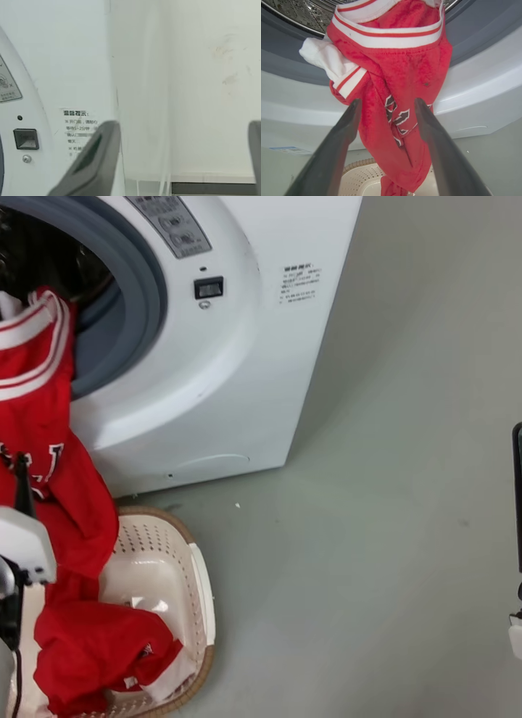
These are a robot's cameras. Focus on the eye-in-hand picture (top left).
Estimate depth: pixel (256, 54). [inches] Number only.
33.4

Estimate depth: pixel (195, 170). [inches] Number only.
39.2

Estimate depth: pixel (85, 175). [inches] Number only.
3.5

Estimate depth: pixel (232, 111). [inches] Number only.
35.9

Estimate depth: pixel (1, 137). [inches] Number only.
13.7

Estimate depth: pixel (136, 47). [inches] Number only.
14.6

